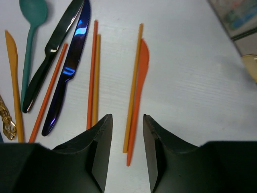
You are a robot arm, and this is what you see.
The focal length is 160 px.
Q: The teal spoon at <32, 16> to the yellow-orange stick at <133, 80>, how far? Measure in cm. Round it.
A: ~17 cm
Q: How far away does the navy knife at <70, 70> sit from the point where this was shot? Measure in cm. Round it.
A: ~23 cm
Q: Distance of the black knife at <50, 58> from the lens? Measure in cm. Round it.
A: ~23 cm
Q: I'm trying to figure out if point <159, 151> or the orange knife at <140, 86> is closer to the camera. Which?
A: Point <159, 151>
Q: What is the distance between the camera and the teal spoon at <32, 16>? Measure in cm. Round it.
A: ~22 cm
